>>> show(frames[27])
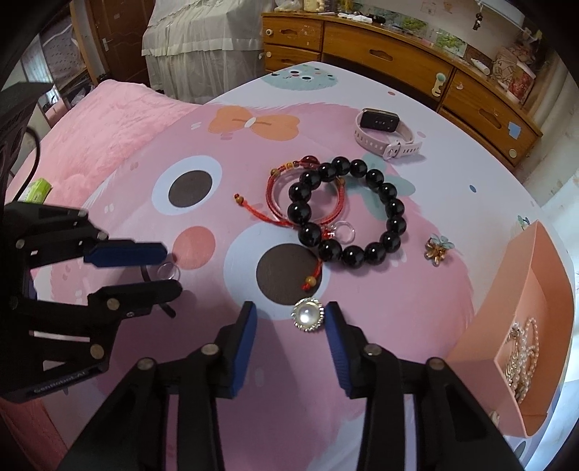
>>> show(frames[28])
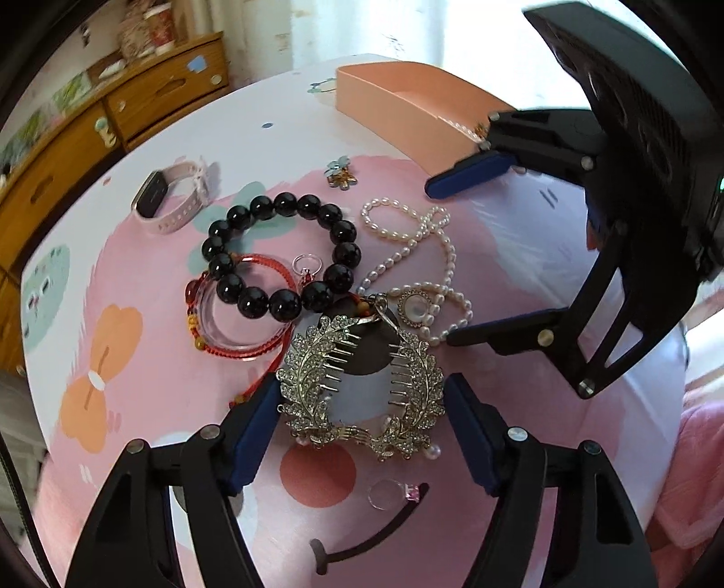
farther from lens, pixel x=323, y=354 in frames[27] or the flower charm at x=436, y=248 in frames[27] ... flower charm at x=436, y=248 in frames[27]
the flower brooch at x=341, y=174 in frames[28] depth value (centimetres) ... 17.3
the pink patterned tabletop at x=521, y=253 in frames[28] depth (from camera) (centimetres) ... 16.7
